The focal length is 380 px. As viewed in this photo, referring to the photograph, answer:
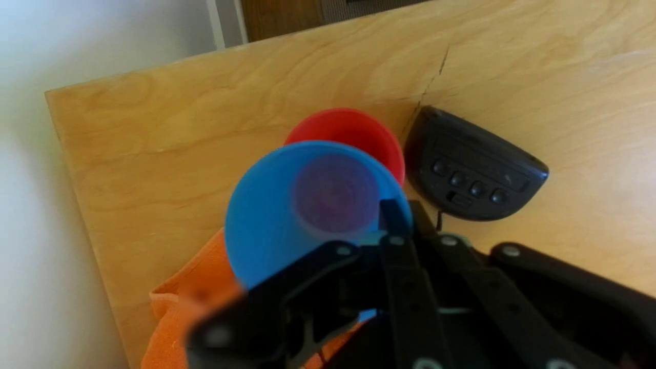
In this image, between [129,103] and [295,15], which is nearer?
[129,103]

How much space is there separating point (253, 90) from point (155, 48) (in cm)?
40.8

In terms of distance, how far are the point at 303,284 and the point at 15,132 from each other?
1.317 feet

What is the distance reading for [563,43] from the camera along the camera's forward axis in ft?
0.908

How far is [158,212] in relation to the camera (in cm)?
33.5

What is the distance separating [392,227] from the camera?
14.0 centimetres

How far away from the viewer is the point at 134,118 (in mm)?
322

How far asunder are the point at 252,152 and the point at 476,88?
0.186m

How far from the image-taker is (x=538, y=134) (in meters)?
0.289

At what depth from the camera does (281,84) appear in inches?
11.96

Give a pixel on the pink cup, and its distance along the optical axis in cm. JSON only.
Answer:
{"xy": [353, 125], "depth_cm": 22.2}

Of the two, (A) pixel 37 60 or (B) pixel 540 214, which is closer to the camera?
(B) pixel 540 214

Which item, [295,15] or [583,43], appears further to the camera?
[295,15]

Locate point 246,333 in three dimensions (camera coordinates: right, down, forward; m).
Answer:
(-0.019, 0.034, 0.085)

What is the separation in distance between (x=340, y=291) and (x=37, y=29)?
1.543 feet

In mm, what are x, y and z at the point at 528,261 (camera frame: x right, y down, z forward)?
(60, 23, 115)

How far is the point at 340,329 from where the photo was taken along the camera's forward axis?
0.388 feet

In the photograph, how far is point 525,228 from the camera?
0.304 meters
